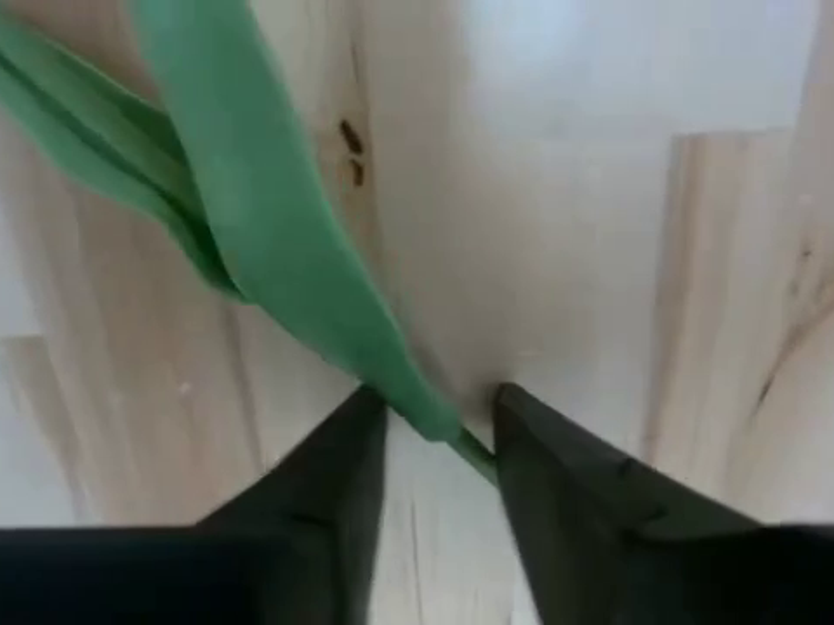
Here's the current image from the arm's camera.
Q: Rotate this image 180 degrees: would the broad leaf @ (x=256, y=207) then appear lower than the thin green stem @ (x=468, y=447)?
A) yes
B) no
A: A) yes
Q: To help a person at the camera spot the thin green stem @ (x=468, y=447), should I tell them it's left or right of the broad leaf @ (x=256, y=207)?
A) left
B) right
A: B) right
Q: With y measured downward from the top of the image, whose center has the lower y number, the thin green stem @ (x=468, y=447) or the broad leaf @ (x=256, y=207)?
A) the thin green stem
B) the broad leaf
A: B) the broad leaf
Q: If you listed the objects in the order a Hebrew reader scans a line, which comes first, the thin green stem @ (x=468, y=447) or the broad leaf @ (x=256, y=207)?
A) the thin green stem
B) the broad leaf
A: A) the thin green stem
